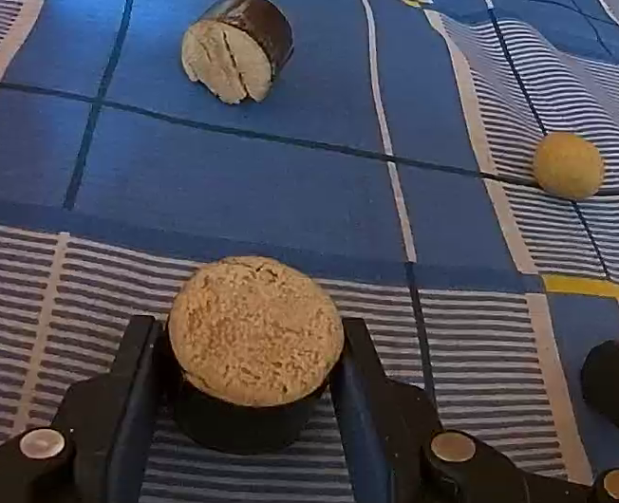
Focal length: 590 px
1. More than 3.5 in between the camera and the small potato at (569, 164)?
Yes.
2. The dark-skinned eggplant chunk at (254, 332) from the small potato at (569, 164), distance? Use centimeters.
The Euclidean distance from the dark-skinned eggplant chunk at (254, 332) to the small potato at (569, 164) measures 14.2 cm.
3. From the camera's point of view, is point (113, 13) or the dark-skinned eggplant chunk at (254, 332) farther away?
Of the dark-skinned eggplant chunk at (254, 332) and point (113, 13), the more distant from the viewpoint is point (113, 13).
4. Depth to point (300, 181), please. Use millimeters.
Point (300, 181) lies at roughly 172 mm from the camera.
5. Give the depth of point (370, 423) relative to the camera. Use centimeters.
The z-distance from the camera to point (370, 423) is 8.9 cm.
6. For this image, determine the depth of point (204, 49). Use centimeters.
Along the camera's viewing axis, point (204, 49) is 17.4 cm out.
